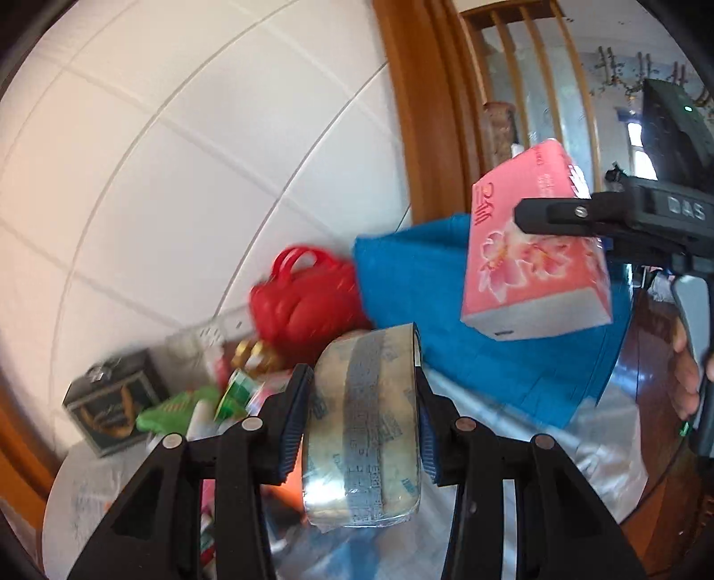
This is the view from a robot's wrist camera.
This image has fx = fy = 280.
Input: How far is the spot at pixel (250, 232) from where the picture was taken in inches?
Output: Roughly 25.9 in.
Input: Let me know the depth of the spot at pixel (280, 279). Give it in inches.
Output: 24.5 in or so.
Input: Given the spot at pixel (320, 163) and the spot at pixel (288, 430), return the one farther from the camera.
Output: Farther: the spot at pixel (320, 163)
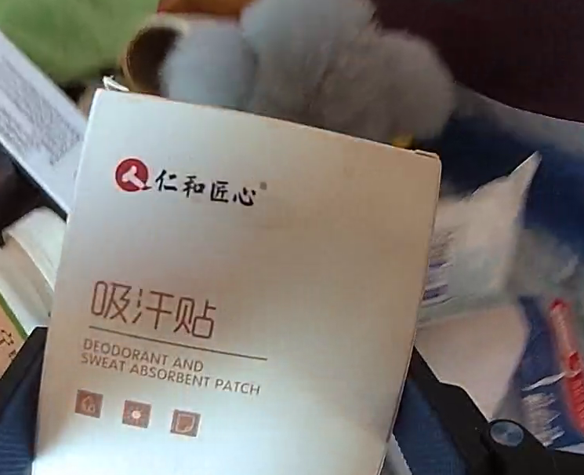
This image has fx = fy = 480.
Input: How far is the spot at pixel (376, 372) from where the picture was taken in inches?
Output: Roughly 3.8 in.
Input: Let me know the depth of the spot at pixel (489, 345). Give it in inches.
Output: 6.6 in or so.
Input: Given the spot at pixel (453, 186) and the spot at pixel (143, 167), return the one farther from the camera.
Output: Farther: the spot at pixel (453, 186)
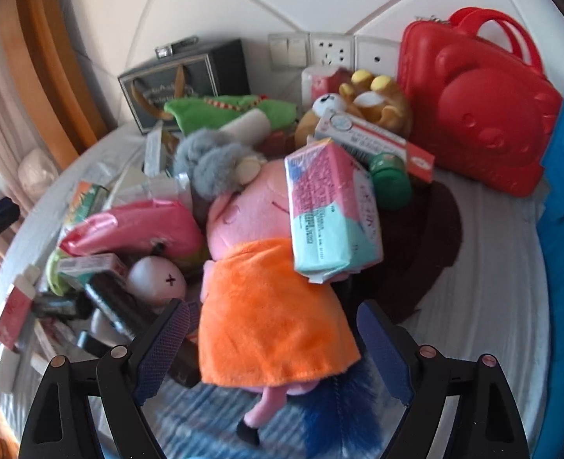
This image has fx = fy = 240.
Input: How far is the spot at pixel (310, 348) from where the picture was taken in inches?
Output: Roughly 4.7 in.
Input: Let me know the depth of the spot at pixel (312, 304). Give it in inches.
Output: 5.4 in or so.
Input: Given the spot at pixel (429, 240) and the spot at pixel (278, 139), return the one farther from the camera.
Output: Farther: the spot at pixel (278, 139)
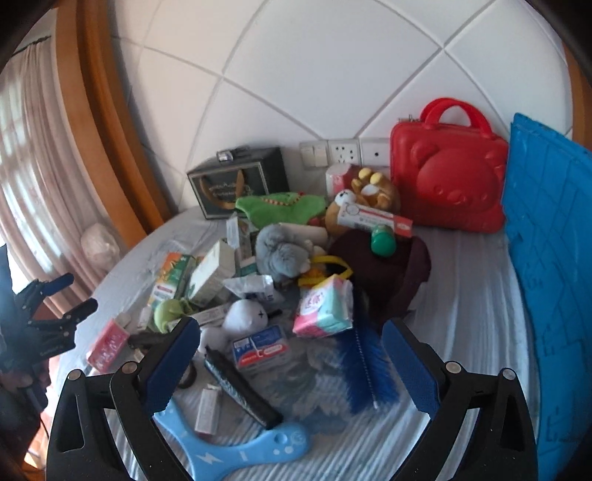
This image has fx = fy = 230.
Input: How far is the spot at pixel (164, 303) from where the picture was taken in inches?
Output: Roughly 14.7 in.
Input: Let me know the depth of the spot at pixel (318, 84). Give it in inches.
Output: 17.9 in or so.
Input: Given the spot at pixel (201, 228) and the spot at pixel (365, 211), return the one farther from the camera.
Output: Farther: the spot at pixel (201, 228)
